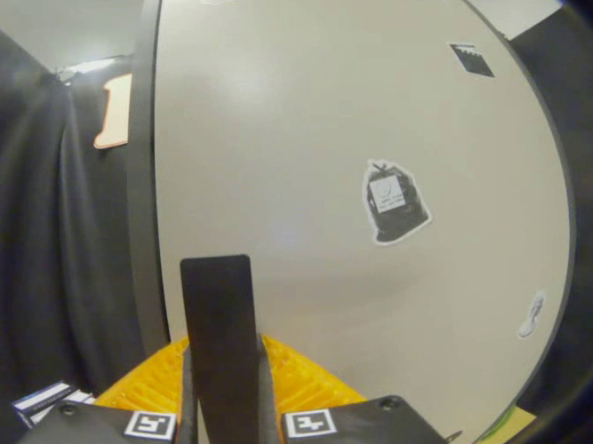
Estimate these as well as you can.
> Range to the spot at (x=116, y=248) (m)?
About 0.664 m from the camera.
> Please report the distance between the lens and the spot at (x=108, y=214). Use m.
Depth: 0.674 m.
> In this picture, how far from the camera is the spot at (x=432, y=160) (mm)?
The spot at (x=432, y=160) sits about 195 mm away.
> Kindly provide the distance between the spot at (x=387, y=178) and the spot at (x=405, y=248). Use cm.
approx 5.3 cm
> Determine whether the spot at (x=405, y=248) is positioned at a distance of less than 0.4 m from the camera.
Yes
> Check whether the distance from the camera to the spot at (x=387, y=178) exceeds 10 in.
No
